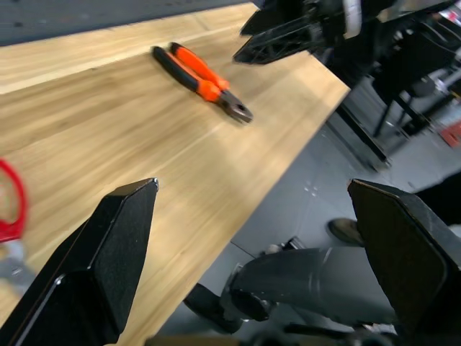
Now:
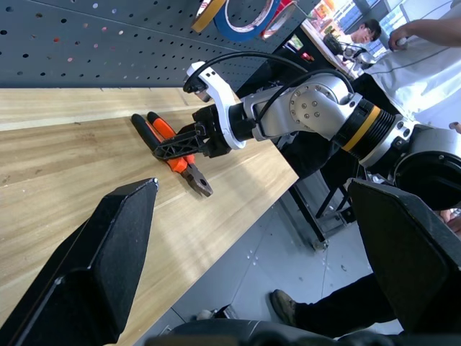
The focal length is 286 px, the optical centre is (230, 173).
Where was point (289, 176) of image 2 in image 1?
[336, 89]
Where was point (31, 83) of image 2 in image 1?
[33, 35]
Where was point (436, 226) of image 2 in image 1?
on the gripper
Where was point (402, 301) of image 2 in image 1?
on the gripper
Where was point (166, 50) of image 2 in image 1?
out of view
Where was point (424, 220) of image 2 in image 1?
on the gripper
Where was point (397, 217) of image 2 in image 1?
on the gripper
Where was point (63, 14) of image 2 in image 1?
out of view
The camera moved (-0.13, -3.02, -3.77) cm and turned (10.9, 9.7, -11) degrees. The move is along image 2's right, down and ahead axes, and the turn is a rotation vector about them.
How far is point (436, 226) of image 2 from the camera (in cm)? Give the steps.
Match in image 1: it moves with the camera, so can't triangulate
Estimated depth: about 6.8 cm
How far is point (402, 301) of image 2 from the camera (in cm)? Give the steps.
Match in image 1: it moves with the camera, so can't triangulate
Estimated depth: about 7.5 cm
